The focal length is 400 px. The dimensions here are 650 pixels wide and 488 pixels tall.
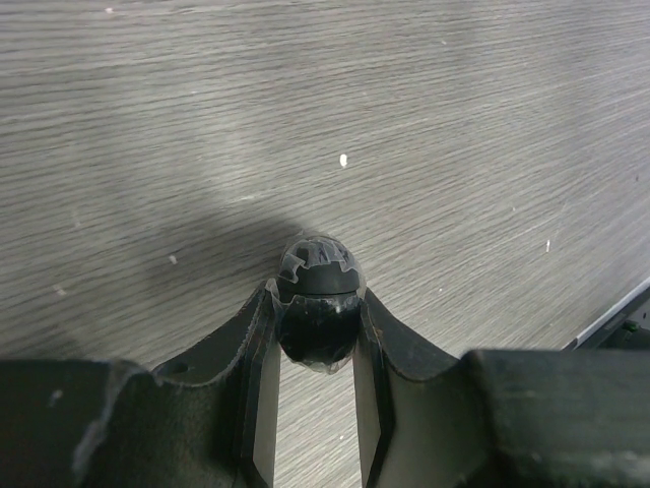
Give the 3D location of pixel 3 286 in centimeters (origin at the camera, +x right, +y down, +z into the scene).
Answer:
(-9.3, 1.1, 11.3)

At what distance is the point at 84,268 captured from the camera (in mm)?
124

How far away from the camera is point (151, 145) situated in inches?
5.07

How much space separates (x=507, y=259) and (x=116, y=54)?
0.762 ft

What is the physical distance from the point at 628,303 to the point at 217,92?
420 mm

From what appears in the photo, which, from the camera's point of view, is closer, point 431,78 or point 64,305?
point 64,305

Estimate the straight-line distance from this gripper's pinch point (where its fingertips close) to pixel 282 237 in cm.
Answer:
2.8

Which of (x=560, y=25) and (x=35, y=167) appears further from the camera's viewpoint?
(x=560, y=25)

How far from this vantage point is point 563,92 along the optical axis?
0.256 metres

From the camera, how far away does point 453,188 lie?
0.212 m

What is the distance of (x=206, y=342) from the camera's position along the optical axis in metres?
0.092

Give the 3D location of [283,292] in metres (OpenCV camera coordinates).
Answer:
(-0.012, 0.013, 0.115)

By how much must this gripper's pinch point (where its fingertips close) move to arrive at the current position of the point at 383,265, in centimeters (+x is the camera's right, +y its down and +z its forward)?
(3.1, -0.9, 4.4)

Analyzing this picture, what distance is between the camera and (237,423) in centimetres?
6.4

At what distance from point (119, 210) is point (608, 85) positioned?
335mm

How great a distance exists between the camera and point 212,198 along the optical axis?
0.142 metres

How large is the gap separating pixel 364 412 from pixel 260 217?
0.089 m

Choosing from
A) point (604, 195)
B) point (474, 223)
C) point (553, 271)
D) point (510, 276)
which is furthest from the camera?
point (604, 195)

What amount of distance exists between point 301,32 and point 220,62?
0.116ft

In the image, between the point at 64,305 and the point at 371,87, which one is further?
the point at 371,87

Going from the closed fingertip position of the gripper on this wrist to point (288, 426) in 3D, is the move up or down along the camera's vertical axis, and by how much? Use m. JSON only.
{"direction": "down", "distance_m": 0.063}

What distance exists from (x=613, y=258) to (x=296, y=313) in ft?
1.141

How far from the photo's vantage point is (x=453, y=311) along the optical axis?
231 millimetres

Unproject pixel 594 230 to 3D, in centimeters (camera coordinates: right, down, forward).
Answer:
(21.3, -1.3, 31.3)

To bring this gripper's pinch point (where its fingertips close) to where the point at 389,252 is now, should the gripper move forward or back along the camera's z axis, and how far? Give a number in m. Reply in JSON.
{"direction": "forward", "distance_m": 0.045}

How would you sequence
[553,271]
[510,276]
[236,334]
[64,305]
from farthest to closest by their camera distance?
[553,271] > [510,276] > [64,305] > [236,334]

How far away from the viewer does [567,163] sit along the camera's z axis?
27.4cm
